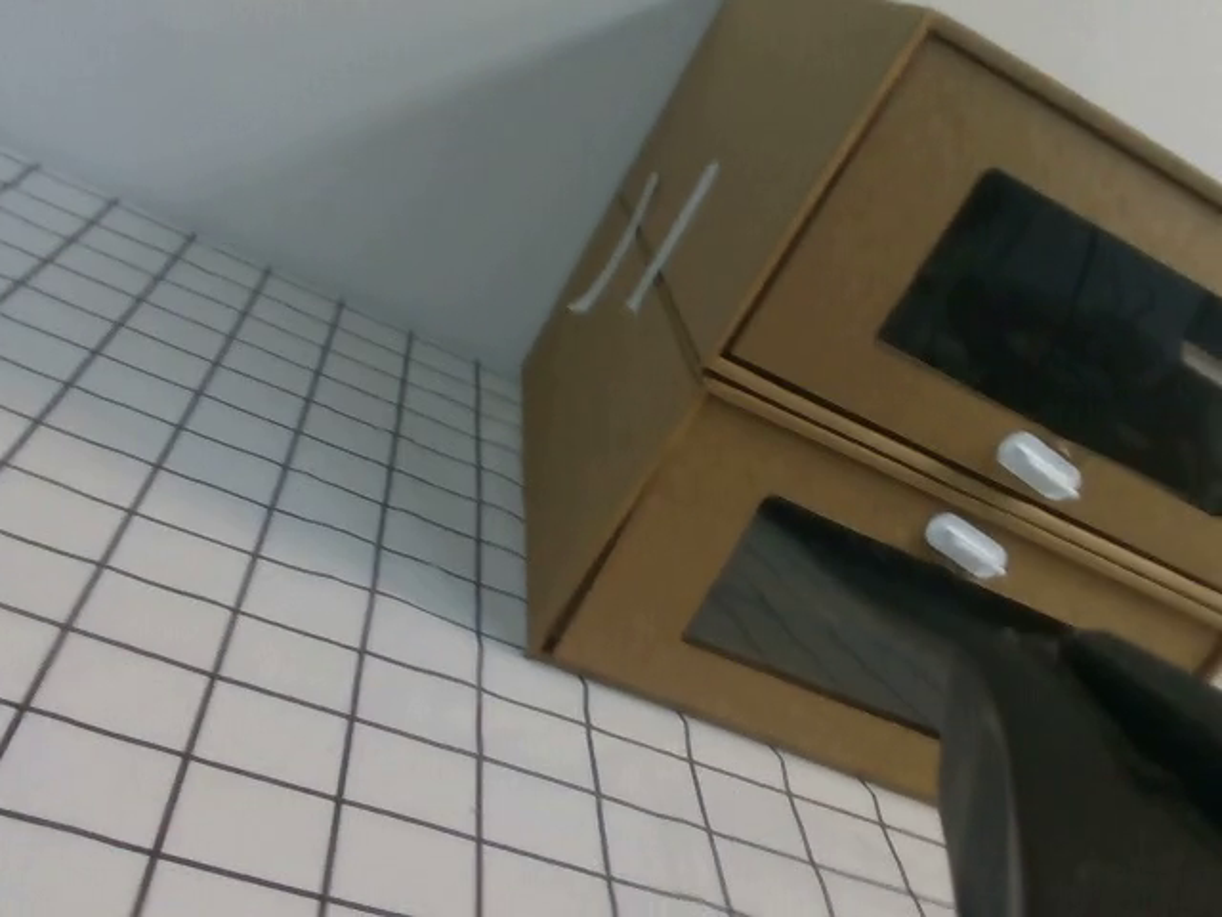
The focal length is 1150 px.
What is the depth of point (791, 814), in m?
0.469
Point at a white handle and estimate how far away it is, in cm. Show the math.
Position in the image: (1024, 453)
Edge pixels: (1003, 439), (1078, 496)
Size in pixels = sqrt((1078 - 1003)**2 + (496 - 439)**2) = 94 px
Actual size ~ 4.0 cm
Depth = focal length * actual size / size in pixels = 1150 * 4.0 / 94 = 48.9 cm
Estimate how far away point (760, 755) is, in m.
0.498
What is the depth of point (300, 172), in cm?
66.7
